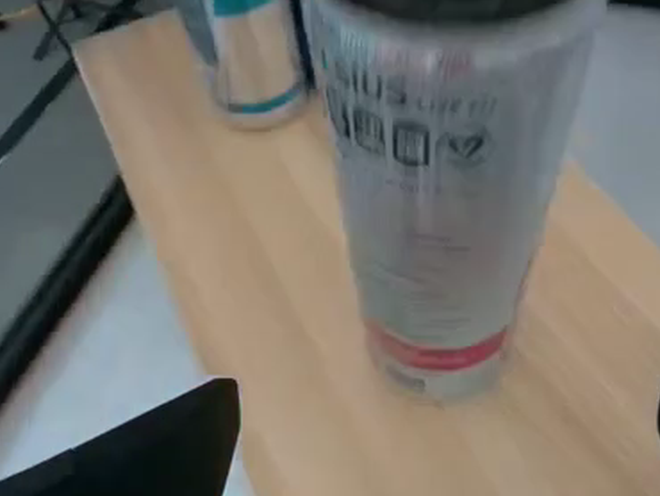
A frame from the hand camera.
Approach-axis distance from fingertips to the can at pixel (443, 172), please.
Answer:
roughly 2.0 cm
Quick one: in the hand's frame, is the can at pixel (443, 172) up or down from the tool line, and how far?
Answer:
4.0 cm up
